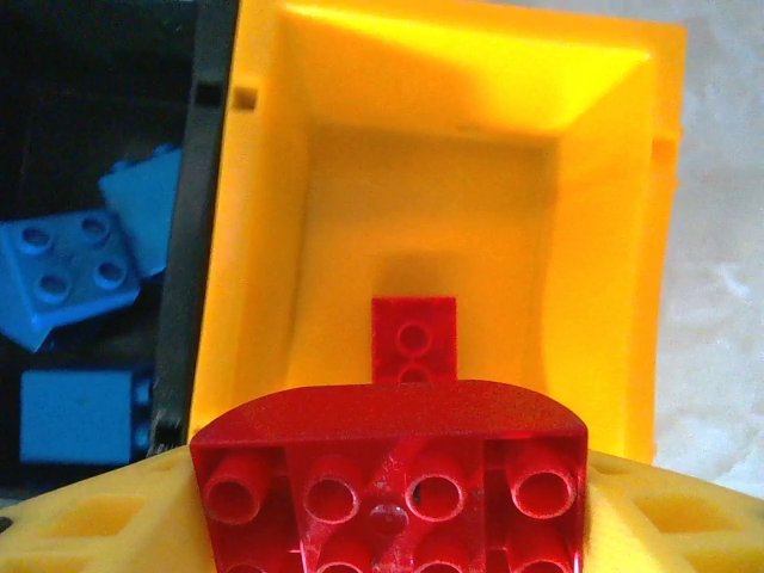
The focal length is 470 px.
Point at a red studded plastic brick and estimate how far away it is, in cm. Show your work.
Pixel: (383, 478)
Endpoints: (197, 476), (584, 476)
Span in pixels = 584 − 197 = 387 px
True span ≈ 6.0 cm
Distance = focal length × true span ÷ span in pixels = 470 × 6.0 ÷ 387 = 7.3 cm
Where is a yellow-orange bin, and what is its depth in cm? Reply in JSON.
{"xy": [473, 152], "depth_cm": 19.7}
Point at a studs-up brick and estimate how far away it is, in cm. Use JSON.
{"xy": [67, 269], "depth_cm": 14.9}
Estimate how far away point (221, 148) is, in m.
0.122
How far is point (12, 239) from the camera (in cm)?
14.2
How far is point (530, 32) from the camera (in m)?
0.124
